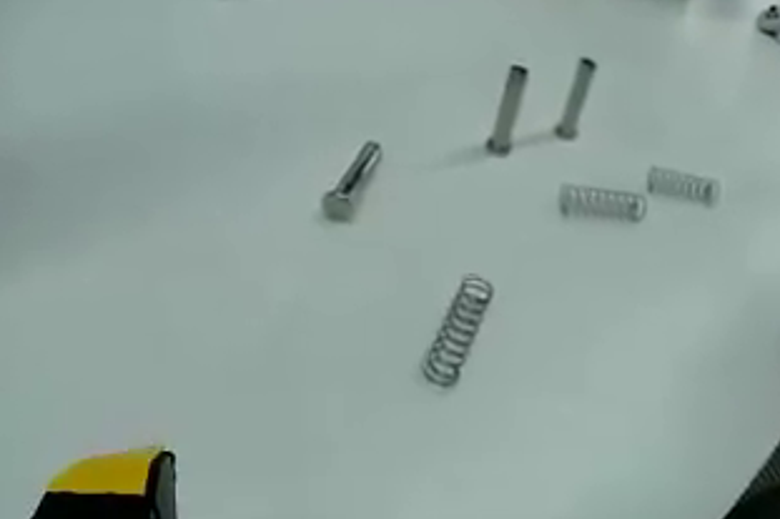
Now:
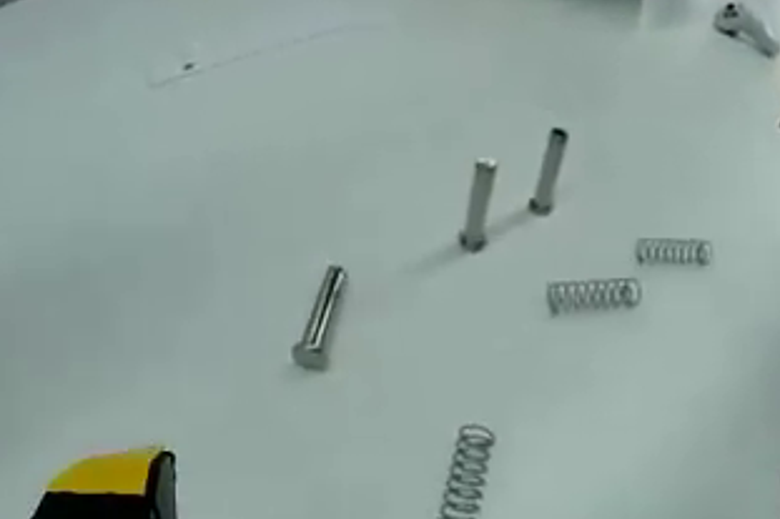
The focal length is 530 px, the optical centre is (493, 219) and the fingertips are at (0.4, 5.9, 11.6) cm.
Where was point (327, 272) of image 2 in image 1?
[365, 145]
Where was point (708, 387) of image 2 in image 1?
[700, 299]
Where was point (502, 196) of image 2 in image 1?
[531, 113]
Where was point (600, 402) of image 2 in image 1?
[596, 289]
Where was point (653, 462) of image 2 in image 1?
[639, 349]
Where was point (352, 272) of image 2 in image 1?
[387, 150]
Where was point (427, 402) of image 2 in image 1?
[436, 259]
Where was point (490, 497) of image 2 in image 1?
[479, 343]
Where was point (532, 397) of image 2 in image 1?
[536, 275]
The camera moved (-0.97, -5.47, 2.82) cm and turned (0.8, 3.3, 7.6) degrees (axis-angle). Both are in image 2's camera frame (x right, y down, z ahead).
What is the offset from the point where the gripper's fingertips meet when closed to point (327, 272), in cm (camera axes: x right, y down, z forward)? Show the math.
Same point in image 1: (365, 145)
Lens distortion: small
Corrected for the turn = (365, 145) rotated by (-0.8, -3.3, -7.6) degrees = (324, 171)
Shift in y = 171 - 272 = -101 px
Pixels from centre = 171 - 219 = -48 px
Depth = (focal length * move down - pixels from centre * move ahead) / shift = (530 * (-5.47) - (-48) * 2.82) / (-101) = (-2899.1 - (-135.36)) / (-101) = -2763.74 / (-101) = 27.4 cm
Right of the camera ≈ -8.9 cm
Down from the camera ≈ 2.8 cm
Offset = (right, down, depth) - fingertips = (-8.9, 2.8, 27.4) - (0.4, 5.9, 11.6) = (-9.3, -3.1, 15.8) cm
Is that point where the fingertips would close? no
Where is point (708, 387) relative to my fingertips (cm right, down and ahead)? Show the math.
Same point in image 1: (700, 299)
Lens distortion: too large to triangulate
Depth by eye ≈ 25.7 cm
Right of the camera ≈ 11.5 cm
Down from the camera ≈ 9.0 cm
Offset = (right, down, depth) - fingertips = (11.5, 9.0, 25.7) - (0.4, 5.9, 11.6) = (11.1, 3.1, 14.1) cm
Is that point where the fingertips would close? no
